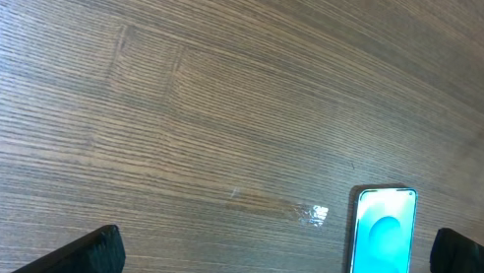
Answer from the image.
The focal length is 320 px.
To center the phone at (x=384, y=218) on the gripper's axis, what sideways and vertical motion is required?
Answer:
Right 95 millimetres, then down 132 millimetres
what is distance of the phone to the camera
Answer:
298 millimetres
